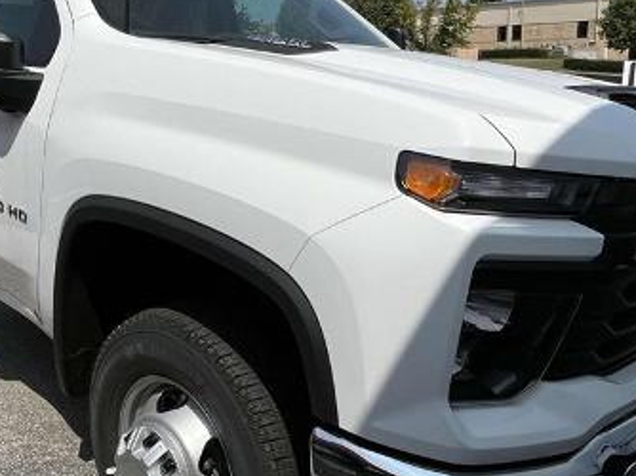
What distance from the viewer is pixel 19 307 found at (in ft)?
10.3

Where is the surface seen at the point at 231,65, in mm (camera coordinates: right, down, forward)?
(-217, -431, 2169)

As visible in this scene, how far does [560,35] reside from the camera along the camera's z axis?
78240 mm

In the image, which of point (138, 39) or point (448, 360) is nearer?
point (448, 360)

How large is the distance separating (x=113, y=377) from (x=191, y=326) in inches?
15.4

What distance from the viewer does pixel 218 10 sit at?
3204 millimetres

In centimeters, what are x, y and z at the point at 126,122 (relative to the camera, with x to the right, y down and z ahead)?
(-53, -32, 241)

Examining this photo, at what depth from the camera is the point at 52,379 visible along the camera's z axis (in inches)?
159

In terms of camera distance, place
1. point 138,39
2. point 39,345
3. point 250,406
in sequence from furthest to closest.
1. point 39,345
2. point 138,39
3. point 250,406

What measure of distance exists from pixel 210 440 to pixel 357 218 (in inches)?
31.5

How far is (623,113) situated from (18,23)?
2.12m

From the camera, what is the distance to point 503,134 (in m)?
1.79

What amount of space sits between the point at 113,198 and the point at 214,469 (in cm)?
77

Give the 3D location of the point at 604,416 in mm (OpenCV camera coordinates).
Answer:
(630, 391, 1950)

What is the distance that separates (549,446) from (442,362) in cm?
30

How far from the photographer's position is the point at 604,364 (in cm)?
202

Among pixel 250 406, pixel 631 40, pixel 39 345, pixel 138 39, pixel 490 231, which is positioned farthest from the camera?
pixel 631 40

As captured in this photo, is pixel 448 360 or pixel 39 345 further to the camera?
pixel 39 345

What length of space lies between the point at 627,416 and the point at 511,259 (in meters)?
0.58

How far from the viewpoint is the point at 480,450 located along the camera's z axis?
5.88ft

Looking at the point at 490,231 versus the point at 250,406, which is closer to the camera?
the point at 490,231

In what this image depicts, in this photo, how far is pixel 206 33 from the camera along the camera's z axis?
304 centimetres

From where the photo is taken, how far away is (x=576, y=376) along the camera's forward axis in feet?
6.43
